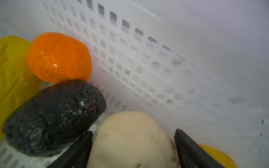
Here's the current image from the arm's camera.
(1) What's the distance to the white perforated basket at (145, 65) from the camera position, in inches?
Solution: 3.2 in
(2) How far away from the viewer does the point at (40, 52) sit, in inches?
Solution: 3.4 in
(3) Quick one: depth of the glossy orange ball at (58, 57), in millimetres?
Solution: 87 mm
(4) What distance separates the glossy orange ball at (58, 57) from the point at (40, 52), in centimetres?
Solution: 1.6 cm
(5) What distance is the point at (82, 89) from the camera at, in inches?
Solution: 3.3 in
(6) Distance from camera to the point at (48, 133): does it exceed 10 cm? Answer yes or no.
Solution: no
